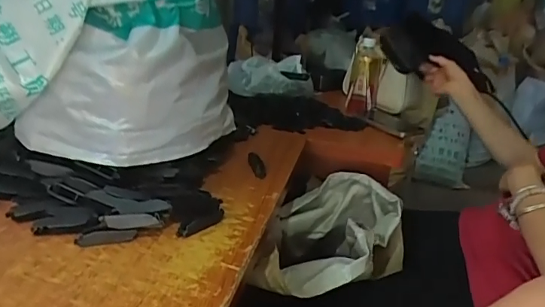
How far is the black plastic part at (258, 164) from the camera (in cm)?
80.6
